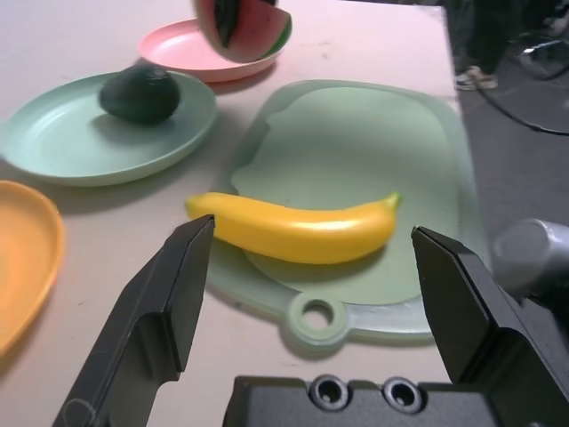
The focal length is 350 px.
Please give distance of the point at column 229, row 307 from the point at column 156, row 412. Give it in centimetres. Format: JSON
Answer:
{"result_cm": 6.7}
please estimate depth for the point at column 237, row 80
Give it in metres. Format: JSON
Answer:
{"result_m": 0.437}
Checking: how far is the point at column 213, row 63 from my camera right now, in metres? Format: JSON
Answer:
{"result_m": 0.459}
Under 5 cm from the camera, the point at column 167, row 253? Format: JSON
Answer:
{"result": false}
